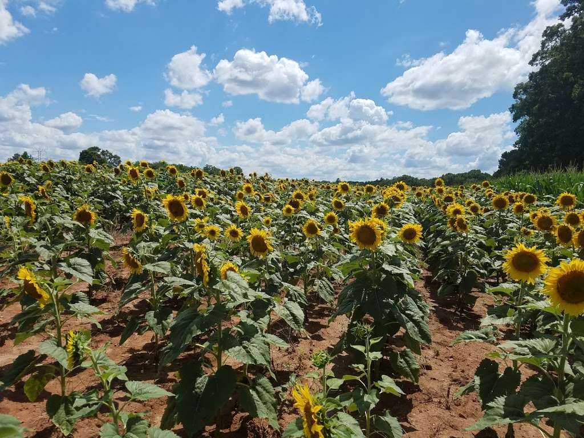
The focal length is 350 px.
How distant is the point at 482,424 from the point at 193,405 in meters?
1.82

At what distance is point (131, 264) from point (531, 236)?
643cm

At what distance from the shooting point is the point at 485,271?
6273 millimetres

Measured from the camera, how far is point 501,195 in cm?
855

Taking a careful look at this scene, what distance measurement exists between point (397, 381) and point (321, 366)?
7.12ft

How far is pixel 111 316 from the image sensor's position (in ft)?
17.0

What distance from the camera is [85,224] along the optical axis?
16.4 ft

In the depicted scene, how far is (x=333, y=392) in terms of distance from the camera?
3.56 meters

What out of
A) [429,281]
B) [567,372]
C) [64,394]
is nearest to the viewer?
[567,372]

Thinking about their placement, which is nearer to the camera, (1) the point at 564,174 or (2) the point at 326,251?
(2) the point at 326,251

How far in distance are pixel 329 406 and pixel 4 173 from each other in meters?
9.00

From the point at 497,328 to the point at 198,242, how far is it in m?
4.47

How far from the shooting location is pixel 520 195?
905cm

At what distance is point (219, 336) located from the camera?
2.65 metres

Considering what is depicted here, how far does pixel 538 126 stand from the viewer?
127 ft

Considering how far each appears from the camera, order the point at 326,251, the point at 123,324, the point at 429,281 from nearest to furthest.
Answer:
the point at 123,324 → the point at 326,251 → the point at 429,281

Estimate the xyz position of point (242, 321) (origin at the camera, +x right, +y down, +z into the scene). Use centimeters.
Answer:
(-40, 83, 278)

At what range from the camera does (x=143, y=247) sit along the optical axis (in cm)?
400

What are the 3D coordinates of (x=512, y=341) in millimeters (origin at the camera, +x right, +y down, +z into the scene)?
(1528, 852, 2400)

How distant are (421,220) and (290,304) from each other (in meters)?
9.67

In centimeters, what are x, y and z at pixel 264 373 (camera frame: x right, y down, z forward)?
(-31, 171, 383)

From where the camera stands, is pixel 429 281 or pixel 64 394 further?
pixel 429 281
